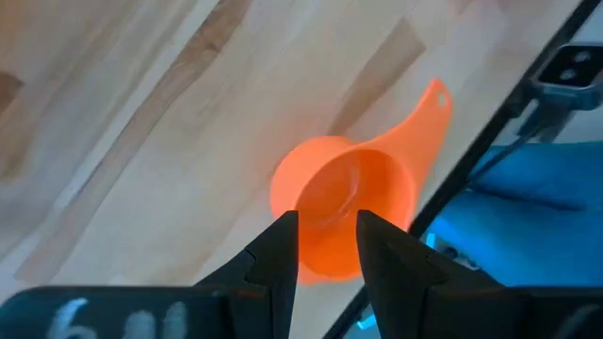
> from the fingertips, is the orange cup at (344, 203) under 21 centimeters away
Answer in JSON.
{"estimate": true}
